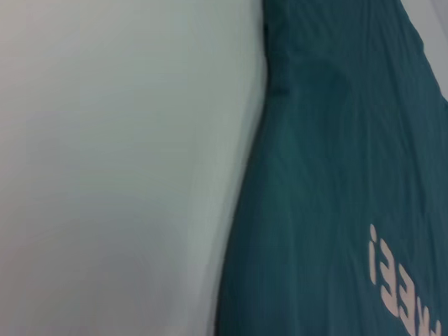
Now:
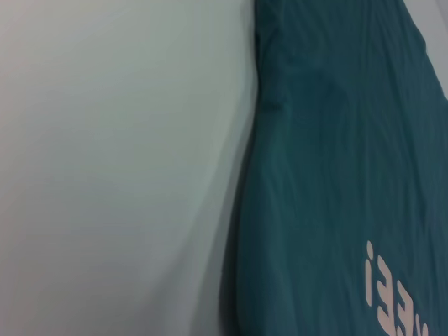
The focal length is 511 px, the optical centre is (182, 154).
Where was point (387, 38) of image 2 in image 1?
[386, 36]
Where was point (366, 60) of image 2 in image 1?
[367, 56]
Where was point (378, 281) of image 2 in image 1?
[381, 263]
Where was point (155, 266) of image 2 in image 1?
[180, 229]
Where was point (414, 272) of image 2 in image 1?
[415, 258]
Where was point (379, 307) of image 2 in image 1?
[383, 287]
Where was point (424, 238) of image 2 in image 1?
[424, 227]
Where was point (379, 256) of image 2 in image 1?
[382, 240]
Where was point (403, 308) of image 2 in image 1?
[405, 290]
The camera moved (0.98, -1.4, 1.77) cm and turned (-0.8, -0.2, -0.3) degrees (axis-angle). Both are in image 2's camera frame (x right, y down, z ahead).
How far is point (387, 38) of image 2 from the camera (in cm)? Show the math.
In image 1: (386, 36)
Lens distortion: small
Without the rotation = (386, 36) rotated by (0.8, 0.2, 0.3) degrees = (389, 29)
Shift in y = 29 - 38 = -9 px, too small to triangulate
Depth by eye ~ 56.0 cm
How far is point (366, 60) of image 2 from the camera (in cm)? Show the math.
In image 1: (367, 56)
Lens distortion: small
Without the rotation = (367, 56) rotated by (0.8, 0.2, 0.3) degrees = (370, 49)
Shift in y = 49 - 60 = -11 px
Pixels from centre = 49 - 154 = -105 px
Depth = (focal length * move down - pixels from centre * move ahead) / shift = (511 * (-1.4) - (-105) * 1.77) / (-11) = (-715.4 - (-185.85)) / (-11) = -529.55 / (-11) = 48.1 cm
